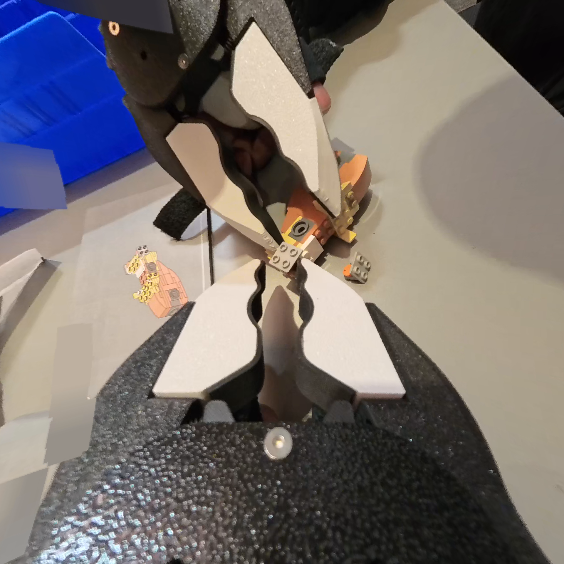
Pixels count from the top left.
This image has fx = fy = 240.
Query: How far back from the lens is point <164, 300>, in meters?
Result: 0.182 m.
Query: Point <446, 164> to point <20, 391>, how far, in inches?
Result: 14.4 in.
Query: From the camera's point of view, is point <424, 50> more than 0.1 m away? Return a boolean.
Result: True
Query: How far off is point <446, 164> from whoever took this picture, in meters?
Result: 0.173 m.
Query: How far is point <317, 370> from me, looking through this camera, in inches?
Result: 2.7 in.
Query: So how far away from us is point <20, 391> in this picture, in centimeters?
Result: 18.3 cm.
